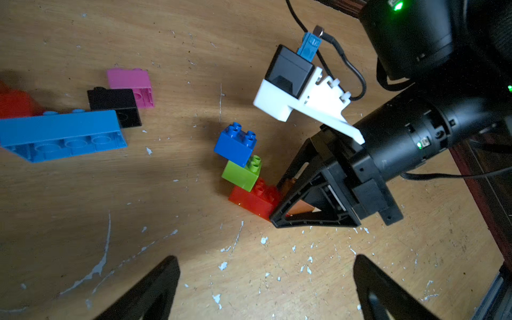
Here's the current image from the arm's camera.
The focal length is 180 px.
How far ahead, along the approach direction, is the square blue brick at [235, 146] from the gripper fingers in centimeters?
Answer: Approx. 8.1 cm.
How far apart sideways are the gripper tips and the square blue brick at [235, 146], and in what direction in centimeters?
Answer: Left: 2.2 cm.
